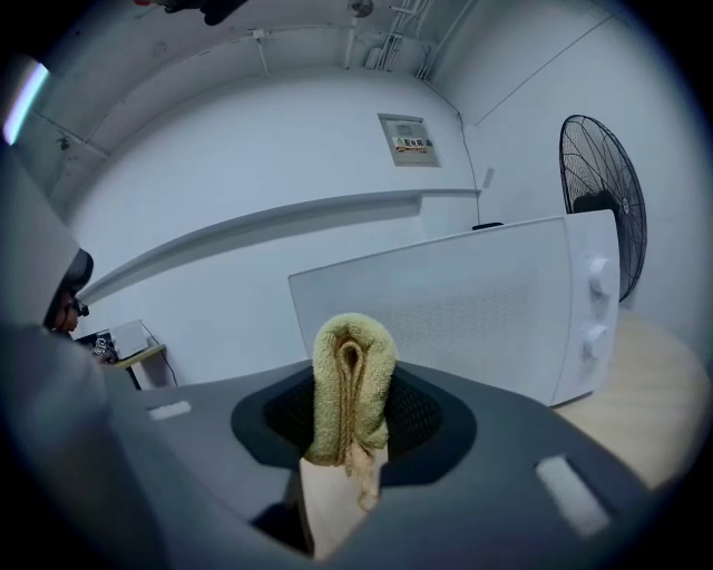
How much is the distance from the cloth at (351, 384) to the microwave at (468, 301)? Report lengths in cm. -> 14.4 centimetres
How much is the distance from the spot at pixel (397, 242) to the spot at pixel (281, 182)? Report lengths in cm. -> 90.5 centimetres
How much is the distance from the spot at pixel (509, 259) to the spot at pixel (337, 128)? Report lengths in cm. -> 141.7 centimetres
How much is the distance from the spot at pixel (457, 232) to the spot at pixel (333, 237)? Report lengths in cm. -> 97.6 centimetres
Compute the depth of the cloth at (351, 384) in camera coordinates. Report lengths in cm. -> 7.3 centimetres
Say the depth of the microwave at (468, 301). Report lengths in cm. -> 15.3 centimetres
